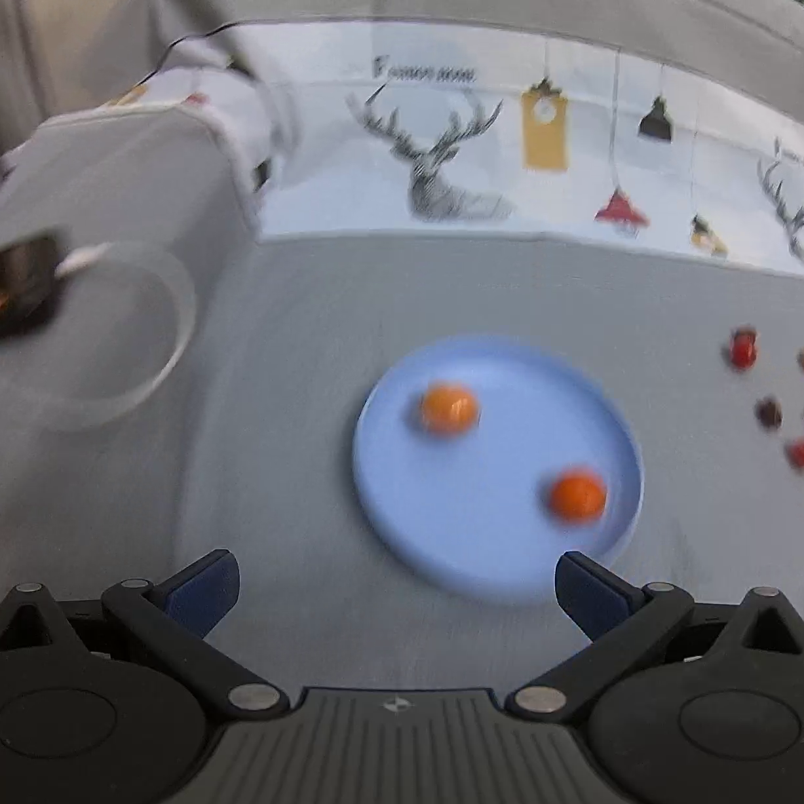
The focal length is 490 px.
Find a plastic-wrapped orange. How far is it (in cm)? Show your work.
Position in the image: (449, 409)
Edges: (419, 409), (479, 409)
Span in pixels = 479 - 419 = 60 px
Physical span ≈ 4.2 cm
Depth = focal length * physical span / span in pixels = 490 * 4.2 / 60 = 34.3 cm
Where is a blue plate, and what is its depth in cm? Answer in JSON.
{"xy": [456, 507], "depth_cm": 31.7}
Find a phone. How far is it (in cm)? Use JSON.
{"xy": [1, 294], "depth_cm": 17.8}
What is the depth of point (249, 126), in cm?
42.9
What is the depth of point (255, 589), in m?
0.280
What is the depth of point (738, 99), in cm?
45.7
